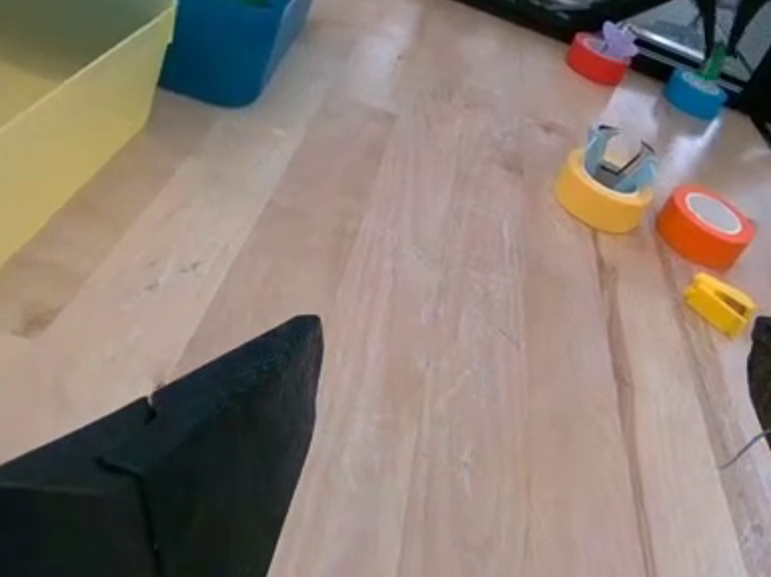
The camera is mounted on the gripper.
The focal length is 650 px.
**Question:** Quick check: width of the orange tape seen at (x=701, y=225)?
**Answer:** around 60 millimetres

